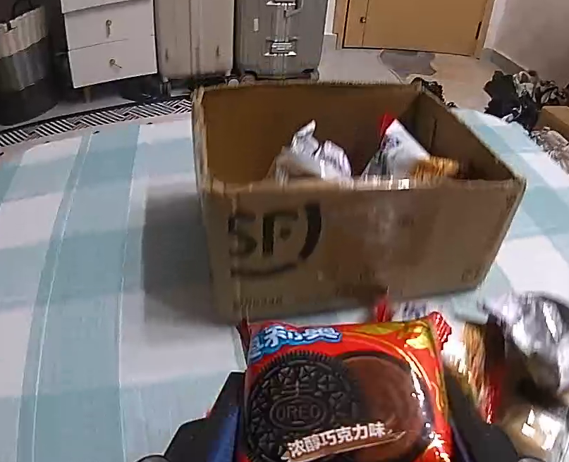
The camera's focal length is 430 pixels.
Question: In this picture, how far from the camera is point (567, 36)?
Answer: Around 78.7 inches

Question: Is the distance from the camera to point (551, 257) smaller than the distance from the camera to point (442, 402)?
Answer: No

Question: depth of point (407, 287) relative to point (395, 189), how much more
Answer: Around 2.8 inches

Question: Which of these two is further from the camera: point (462, 132), point (214, 266)?
Answer: Point (462, 132)

Question: distance from point (567, 36) to point (551, 257)?
Answer: Around 95.5 inches

Question: Calculate the distance from point (442, 402) to point (407, 287).
Answer: Around 10.2 inches

